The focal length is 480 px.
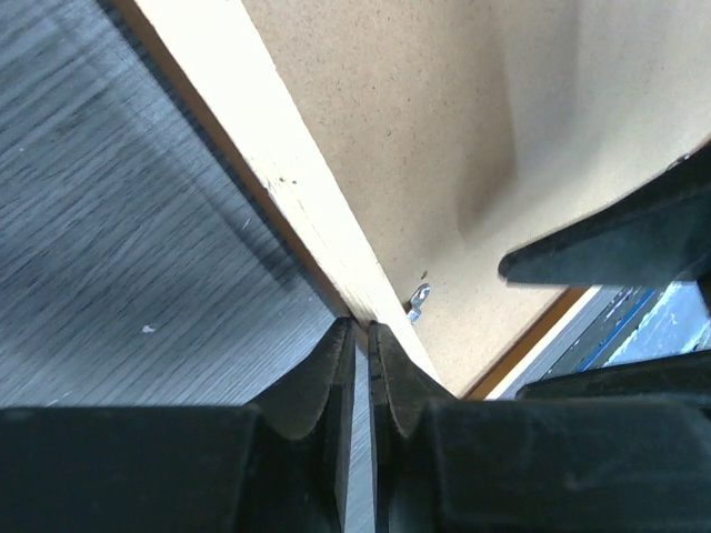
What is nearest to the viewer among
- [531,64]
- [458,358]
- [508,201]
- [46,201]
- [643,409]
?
[643,409]

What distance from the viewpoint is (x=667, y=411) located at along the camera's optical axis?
33 millimetres

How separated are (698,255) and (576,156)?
6.4 cm

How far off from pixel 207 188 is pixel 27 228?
37 millimetres

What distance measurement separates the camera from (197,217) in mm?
116

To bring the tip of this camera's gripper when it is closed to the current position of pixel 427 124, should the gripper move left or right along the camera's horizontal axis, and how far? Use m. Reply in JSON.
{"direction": "right", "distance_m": 0.019}

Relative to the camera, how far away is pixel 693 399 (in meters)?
0.117

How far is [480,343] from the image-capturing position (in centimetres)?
23.1

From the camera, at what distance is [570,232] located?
0.507 feet

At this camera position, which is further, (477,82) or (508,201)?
(508,201)

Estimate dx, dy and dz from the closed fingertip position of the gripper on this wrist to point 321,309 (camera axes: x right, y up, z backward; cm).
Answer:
(-1.2, 0.4, -1.2)

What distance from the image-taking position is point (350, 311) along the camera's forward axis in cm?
14.6

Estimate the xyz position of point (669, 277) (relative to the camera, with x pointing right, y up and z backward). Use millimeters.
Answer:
(111, -4, -166)

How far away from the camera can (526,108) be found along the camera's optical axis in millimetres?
161

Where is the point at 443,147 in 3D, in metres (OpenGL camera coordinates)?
(0.027, 0.036, -0.145)

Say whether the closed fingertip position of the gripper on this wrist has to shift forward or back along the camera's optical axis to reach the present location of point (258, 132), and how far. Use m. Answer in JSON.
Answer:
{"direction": "back", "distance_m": 0.052}

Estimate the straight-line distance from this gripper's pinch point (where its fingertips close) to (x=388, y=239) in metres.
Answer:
0.029

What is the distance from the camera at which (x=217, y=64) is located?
8.7 cm

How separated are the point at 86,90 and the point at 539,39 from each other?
0.129m

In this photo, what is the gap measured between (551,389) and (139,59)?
132mm

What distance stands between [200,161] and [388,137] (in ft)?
0.163

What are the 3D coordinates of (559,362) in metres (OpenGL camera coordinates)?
(0.159, -0.075, -0.369)

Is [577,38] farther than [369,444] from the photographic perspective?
No

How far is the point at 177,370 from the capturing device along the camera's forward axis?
13.7cm

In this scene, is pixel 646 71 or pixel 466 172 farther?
pixel 646 71

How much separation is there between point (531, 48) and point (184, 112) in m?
0.108

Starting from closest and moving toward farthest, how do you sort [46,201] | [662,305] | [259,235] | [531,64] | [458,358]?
1. [46,201]
2. [259,235]
3. [531,64]
4. [458,358]
5. [662,305]
